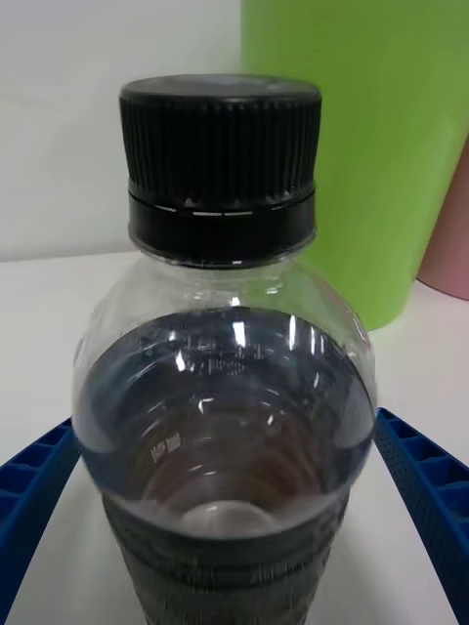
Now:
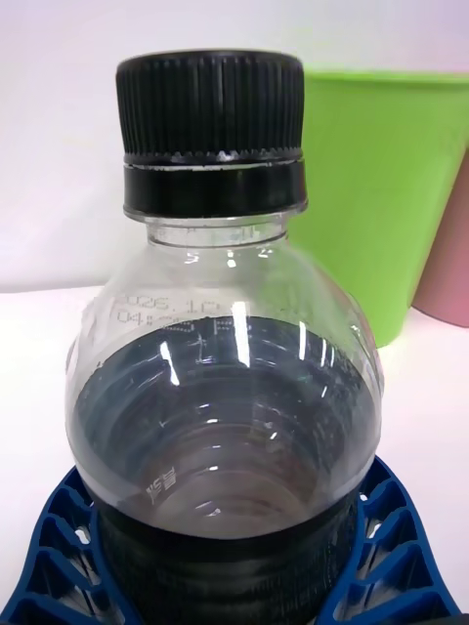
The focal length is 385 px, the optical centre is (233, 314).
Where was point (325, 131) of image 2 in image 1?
[305, 18]
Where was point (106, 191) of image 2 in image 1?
[45, 134]
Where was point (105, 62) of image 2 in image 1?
out of view
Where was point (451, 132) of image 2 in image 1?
out of view
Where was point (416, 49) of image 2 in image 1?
out of view
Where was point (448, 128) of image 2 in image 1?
out of view
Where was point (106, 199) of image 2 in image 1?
[46, 144]
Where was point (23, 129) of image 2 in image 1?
out of view
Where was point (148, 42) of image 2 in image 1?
out of view
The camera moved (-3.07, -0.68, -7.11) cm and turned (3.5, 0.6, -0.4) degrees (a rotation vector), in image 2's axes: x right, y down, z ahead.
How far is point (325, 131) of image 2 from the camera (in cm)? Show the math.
In image 1: (305, 18)
Lens distortion: small
Corrected for the turn = (305, 18) rotated by (-3.5, -0.6, 0.4) degrees = (300, 55)
Parallax in y = 55 - 131 = -76 px
Pixels from centre = 55 - 314 = -259 px
Depth = (focal length * move down - pixels from centre * move ahead) / parallax = (385 * (-0.68) - (-259) * (-7.11)) / (-76) = (-261.8 - 1841.49) / (-76) = -2103.29 / (-76) = 27.7 cm
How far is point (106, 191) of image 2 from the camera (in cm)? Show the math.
In image 1: (45, 134)
Lens distortion: small
Corrected for the turn = (45, 134) rotated by (-3.5, -0.6, 0.4) degrees = (46, 160)
Parallax in x = 46 - 106 = -60 px
Pixels from centre = 46 - 233 = -187 px
Depth = (focal length * move right - pixels from centre * move ahead) / parallax = (385 * (-3.07) - (-187) * (-7.11)) / (-60) = (-1181.95 - 1329.57) / (-60) = -2511.52 / (-60) = 41.9 cm
